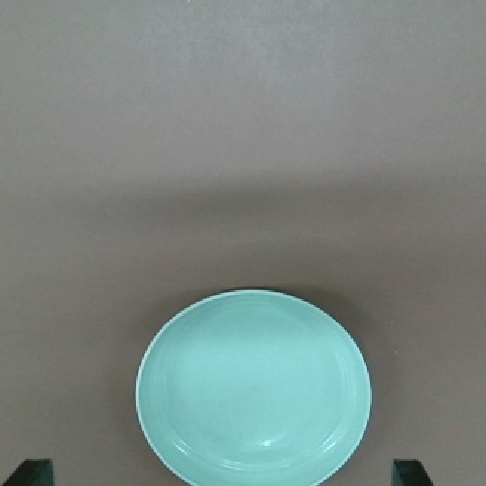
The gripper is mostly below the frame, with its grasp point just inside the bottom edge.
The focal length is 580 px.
| fingertip distance (the green plate at (x=252, y=383)) | 13in |
